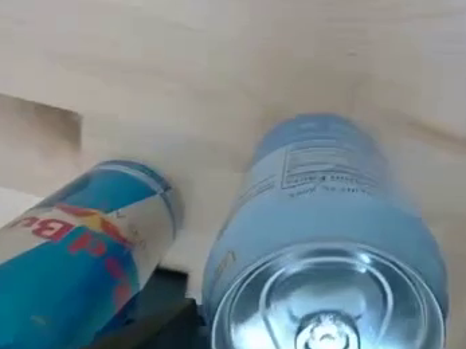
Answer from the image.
Operator: what sideways move puts the gripper in line with the can located at 327,322?
Robot: 0.3 cm to the left
Operator: I'd like the distance from the camera to the can located at 327,322.
Robot: roughly 10.3 cm
